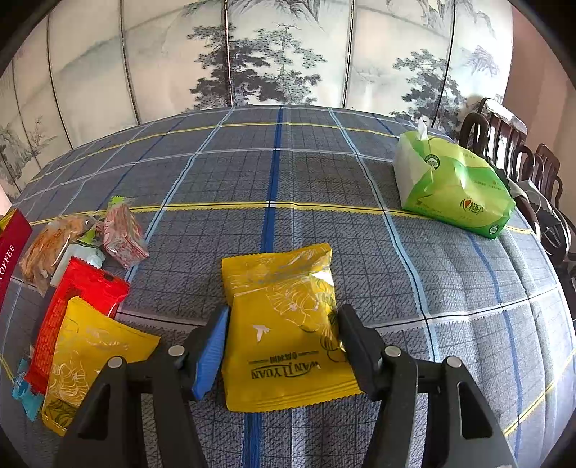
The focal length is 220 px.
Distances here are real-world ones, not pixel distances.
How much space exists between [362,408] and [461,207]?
183 millimetres

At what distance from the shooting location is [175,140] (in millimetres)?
291

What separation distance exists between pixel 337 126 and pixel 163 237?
1.040 feet

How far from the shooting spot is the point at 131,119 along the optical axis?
29.22 inches

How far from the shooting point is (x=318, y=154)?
0.811 feet

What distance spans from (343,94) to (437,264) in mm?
943

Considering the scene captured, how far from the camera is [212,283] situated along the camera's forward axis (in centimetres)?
13.6

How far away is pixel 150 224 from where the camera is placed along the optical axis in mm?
170

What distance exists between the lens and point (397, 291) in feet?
0.428

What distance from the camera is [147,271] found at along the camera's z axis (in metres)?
0.140

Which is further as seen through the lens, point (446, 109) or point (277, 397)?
point (446, 109)

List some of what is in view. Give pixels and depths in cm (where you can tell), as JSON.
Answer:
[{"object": "red pack", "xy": [90, 286]}, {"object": "pink candy pack", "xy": [122, 235], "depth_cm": 12.1}, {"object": "yellow snack pouch", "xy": [284, 324], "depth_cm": 10.1}, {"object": "green tissue pack", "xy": [453, 187], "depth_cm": 14.7}]

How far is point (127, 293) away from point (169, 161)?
0.639ft

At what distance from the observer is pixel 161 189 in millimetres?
205

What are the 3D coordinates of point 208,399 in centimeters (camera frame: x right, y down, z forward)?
(-3.9, 7.7, 9.0)

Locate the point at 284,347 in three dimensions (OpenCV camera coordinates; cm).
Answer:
(0.0, 4.5, 9.5)

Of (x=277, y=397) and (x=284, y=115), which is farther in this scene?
(x=284, y=115)

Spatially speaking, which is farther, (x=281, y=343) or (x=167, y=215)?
(x=167, y=215)
